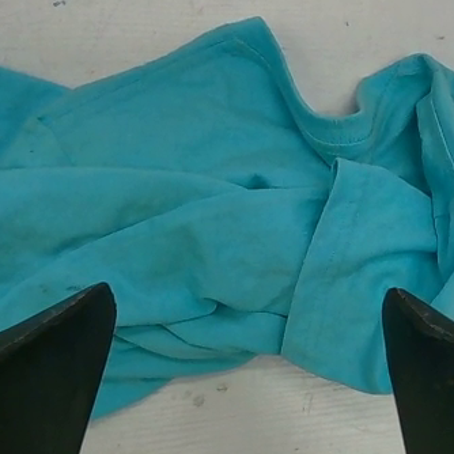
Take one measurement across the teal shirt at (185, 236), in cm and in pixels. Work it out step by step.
Actual size: about 18.6 cm
Edge pixels: (171, 54), (196, 372)
Size in the image = sqrt((196 - 171)^2 + (372 - 54)^2) = 319 px
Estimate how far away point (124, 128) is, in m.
0.302
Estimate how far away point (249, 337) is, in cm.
29.0
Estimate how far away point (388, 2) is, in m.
0.336
